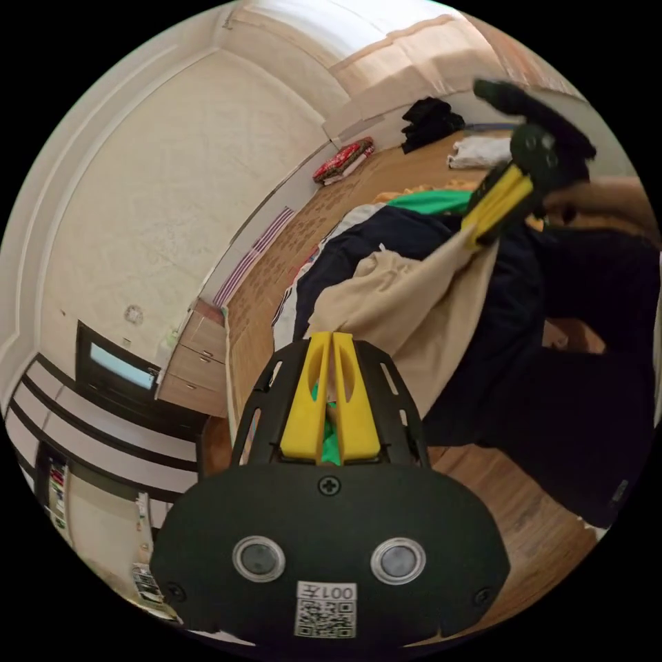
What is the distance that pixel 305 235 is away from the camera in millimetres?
1091

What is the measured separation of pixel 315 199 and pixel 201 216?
106.7cm

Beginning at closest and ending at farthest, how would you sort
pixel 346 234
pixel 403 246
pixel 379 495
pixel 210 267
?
1. pixel 379 495
2. pixel 403 246
3. pixel 346 234
4. pixel 210 267

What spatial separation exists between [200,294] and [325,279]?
167.8 cm

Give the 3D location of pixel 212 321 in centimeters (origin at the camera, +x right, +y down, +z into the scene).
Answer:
(-99.3, -12.8, 139.1)

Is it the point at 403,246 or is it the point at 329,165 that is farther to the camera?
the point at 329,165

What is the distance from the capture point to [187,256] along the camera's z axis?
139.5 cm

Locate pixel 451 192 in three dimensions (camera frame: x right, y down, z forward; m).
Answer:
(0.317, -0.391, 0.382)

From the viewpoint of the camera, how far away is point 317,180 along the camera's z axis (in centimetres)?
151.8

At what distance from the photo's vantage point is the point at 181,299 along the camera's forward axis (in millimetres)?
1515

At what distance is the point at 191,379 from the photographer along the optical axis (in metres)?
1.49

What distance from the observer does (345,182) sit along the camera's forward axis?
48.50 inches

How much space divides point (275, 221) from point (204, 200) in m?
0.72

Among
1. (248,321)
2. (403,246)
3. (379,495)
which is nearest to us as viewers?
(379,495)

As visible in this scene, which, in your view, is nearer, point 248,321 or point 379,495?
point 379,495

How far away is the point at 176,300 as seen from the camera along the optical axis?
1495mm

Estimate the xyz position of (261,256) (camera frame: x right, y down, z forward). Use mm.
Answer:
(-698, -758, 1681)

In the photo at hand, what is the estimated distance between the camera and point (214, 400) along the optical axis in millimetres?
1689

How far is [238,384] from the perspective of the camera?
755mm

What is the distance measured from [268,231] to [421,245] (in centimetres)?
172.4

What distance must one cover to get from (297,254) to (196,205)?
1.28 metres

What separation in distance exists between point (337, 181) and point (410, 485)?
1.95m
